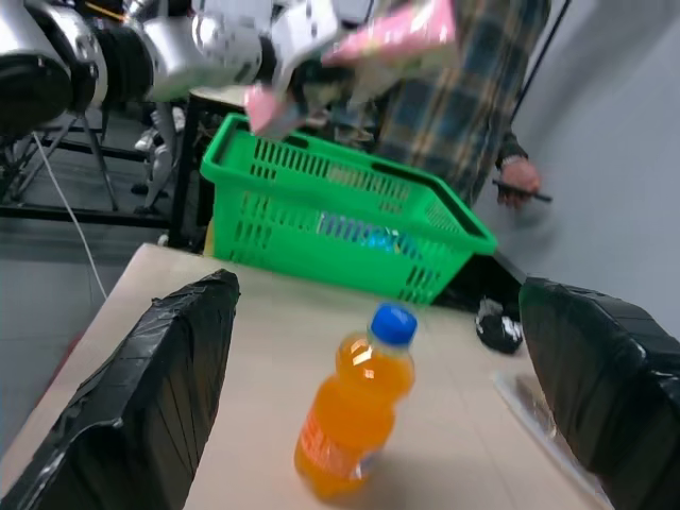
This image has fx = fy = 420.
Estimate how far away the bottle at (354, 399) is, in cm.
29.6
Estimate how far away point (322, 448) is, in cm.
29.3
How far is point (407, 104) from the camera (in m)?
0.931
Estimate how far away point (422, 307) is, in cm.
60.7
